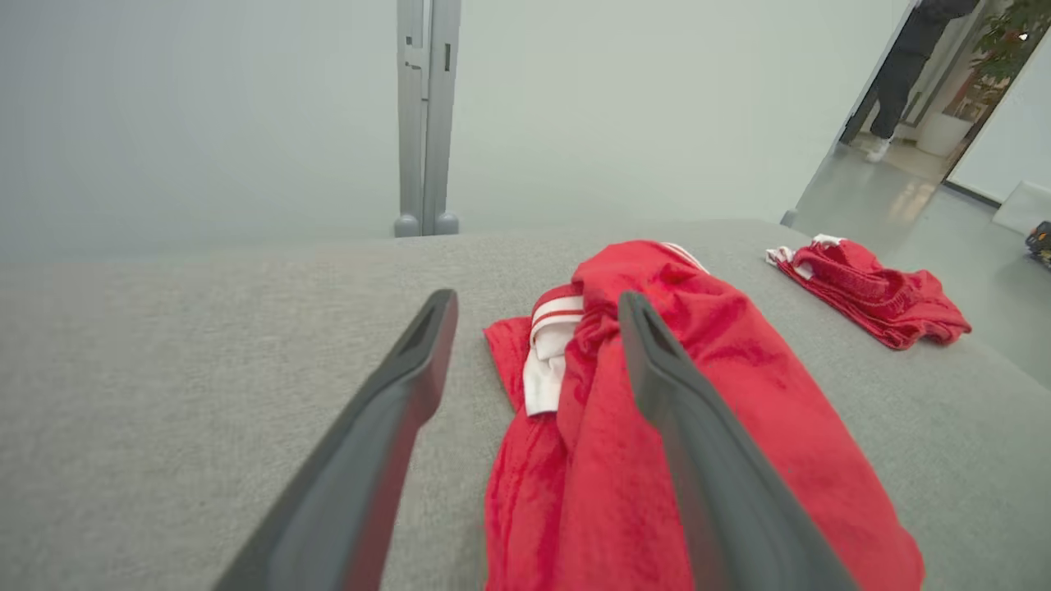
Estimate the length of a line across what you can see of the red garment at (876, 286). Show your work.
Physical size ≈ 16.2 cm
Edges: (813, 242), (953, 341)
Size in the image = √((953 - 813)² + (341 - 242)²) = 171 px
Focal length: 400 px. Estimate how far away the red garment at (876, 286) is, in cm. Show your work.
Depth = focal length × physical size / size in the image = 400 × 16.2 / 171 = 37.9 cm
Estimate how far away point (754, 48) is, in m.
0.736
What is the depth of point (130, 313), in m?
0.241
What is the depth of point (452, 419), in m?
0.218
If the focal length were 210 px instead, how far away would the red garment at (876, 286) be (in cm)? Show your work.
Depth = focal length × physical size / size in the image = 210 × 16.2 / 171 = 19.9 cm
